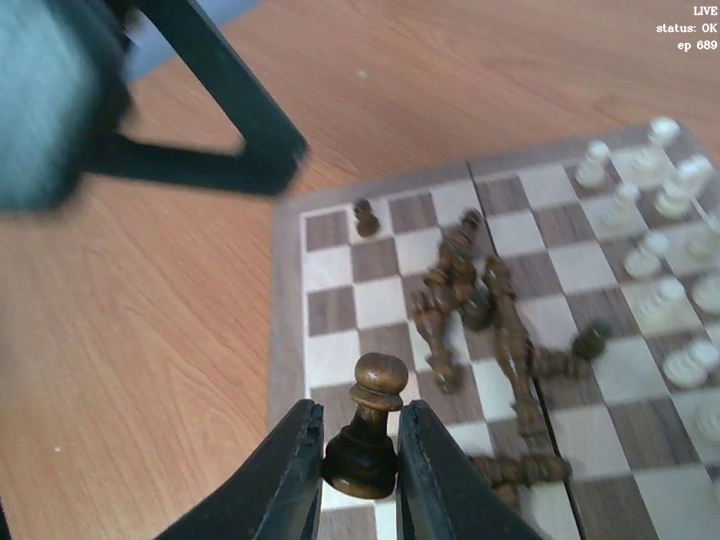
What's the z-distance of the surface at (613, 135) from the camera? 0.295 metres.
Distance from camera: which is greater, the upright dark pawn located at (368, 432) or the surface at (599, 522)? The surface at (599, 522).
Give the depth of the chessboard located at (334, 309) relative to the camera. 0.268 metres.
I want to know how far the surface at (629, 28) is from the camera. 0.385 metres.
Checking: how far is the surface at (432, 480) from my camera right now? 0.059 metres.
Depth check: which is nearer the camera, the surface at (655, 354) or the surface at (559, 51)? The surface at (655, 354).
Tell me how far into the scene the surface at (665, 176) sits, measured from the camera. 0.271 metres.
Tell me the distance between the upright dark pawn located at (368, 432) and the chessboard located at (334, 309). 0.181 metres.
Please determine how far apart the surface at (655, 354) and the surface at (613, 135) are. 0.156 metres.
